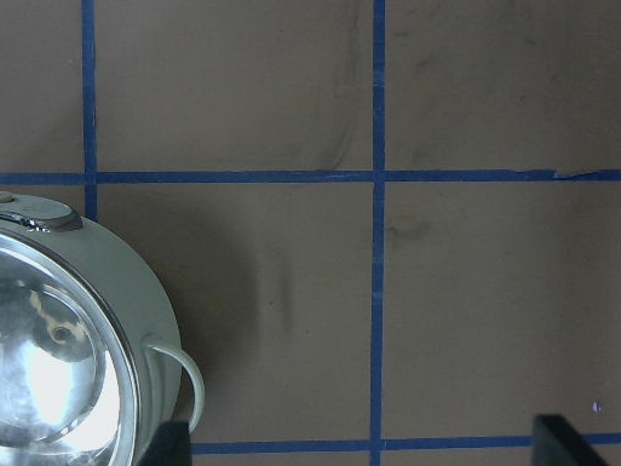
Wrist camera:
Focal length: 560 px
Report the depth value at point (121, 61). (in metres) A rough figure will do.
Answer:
0.46
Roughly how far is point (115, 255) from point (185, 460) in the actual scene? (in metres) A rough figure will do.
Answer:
0.28
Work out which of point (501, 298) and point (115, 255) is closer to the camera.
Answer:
point (115, 255)
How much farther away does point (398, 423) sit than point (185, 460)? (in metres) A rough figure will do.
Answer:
0.35
